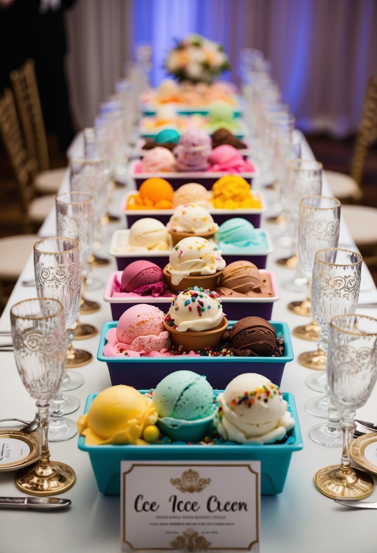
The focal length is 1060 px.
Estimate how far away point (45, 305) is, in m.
1.119
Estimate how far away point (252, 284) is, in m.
1.406
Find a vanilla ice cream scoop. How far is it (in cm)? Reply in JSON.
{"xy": [253, 411], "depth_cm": 107.7}
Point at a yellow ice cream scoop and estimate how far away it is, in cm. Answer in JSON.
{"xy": [117, 417], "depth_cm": 108.6}
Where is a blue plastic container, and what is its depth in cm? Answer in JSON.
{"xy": [196, 453], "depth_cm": 107.0}
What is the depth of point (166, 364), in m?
1.221
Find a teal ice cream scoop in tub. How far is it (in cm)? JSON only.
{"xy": [184, 406], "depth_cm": 109.7}
